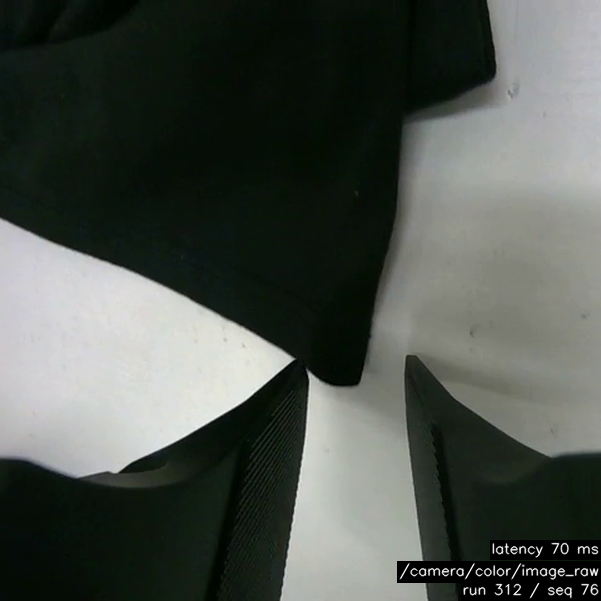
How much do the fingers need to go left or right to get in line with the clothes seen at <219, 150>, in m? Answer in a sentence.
The sideways correction needed to align the end effector with the clothes seen at <219, 150> is 0.045 meters left.

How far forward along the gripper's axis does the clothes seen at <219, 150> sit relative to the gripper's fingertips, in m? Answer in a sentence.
The axial distance from the jaws to the clothes seen at <219, 150> is 0.063 meters.

